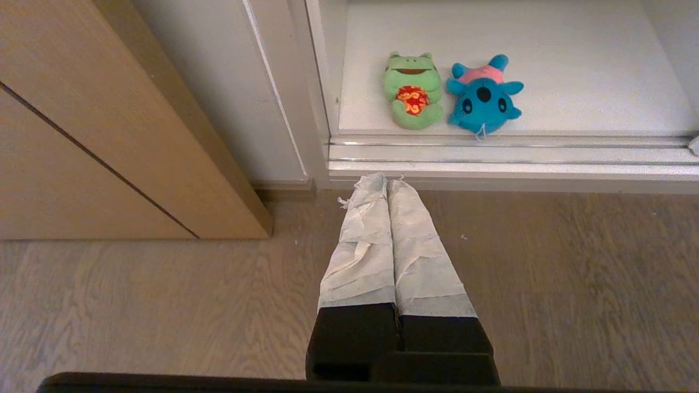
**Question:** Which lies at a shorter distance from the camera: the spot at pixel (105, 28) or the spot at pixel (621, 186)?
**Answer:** The spot at pixel (105, 28)

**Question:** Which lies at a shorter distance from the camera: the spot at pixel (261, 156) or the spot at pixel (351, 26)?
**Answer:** The spot at pixel (261, 156)

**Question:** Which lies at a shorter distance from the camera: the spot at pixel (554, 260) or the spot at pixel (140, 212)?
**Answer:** The spot at pixel (140, 212)

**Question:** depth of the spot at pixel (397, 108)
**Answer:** 744 millimeters

